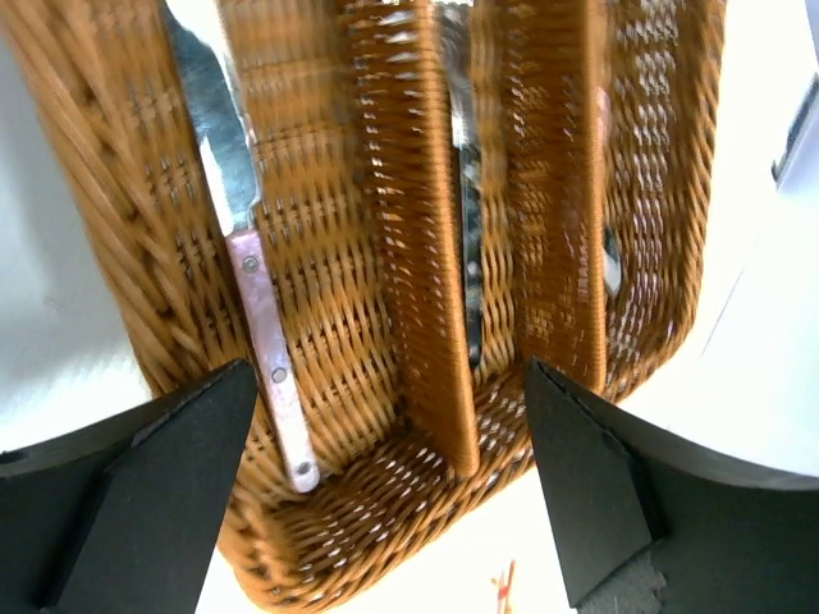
Do we move right or left to line up with the pinkish handle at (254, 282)?
1. left
2. right
1

Is the closest approach of the TCP's axis to the brown woven tray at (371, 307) within 4 cm?
1. Yes
2. No
2

The knife at (200, 47): nearer than 5 cm to the end effector's fingertips?
1. Yes
2. No
2

Is the gripper going to be short of the pinkish handle even after moving 3 cm in the direction it points?
1. Yes
2. No
1

What is the remaining forward travel for the fingers to reach the brown woven tray?
1. 12.1 cm
2. 6.5 cm
2

